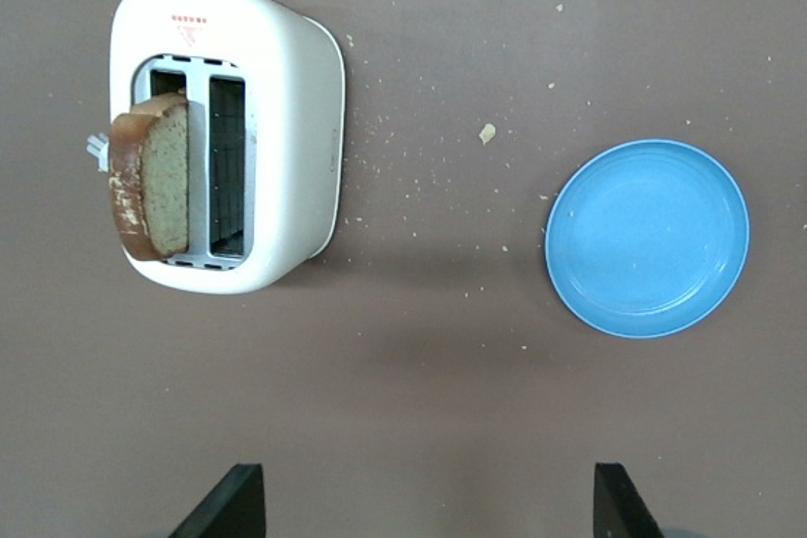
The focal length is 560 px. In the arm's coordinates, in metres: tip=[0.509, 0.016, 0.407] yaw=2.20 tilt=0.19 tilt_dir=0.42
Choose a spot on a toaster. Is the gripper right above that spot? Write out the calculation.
Toaster: at (257, 69)
Where the gripper would land: (471, 215)
Offset right in the image ≈ -0.140 m
Offset up in the image ≈ 0.132 m
Image right, in the arm's axes = (cos(yaw), sin(yaw)) = (cos(2.20), sin(2.20)) = (-0.589, 0.808)
Image up, in the arm's axes = (-sin(yaw), cos(yaw)) = (-0.808, -0.589)
Move = offset right × image right + offset up × image up = -0.140 × (-0.589, 0.808) + 0.132 × (-0.808, -0.589) = (-0.024, -0.191) m
Goal = tip + move = (0.509, 0.016) + (-0.024, -0.191) = (0.485, -0.175) m
Distance to move = √((-0.024)² + (-0.191)²) = 0.193 m
Lined up (within 0.02 m)? 0.193 ≥ 0.02, so no
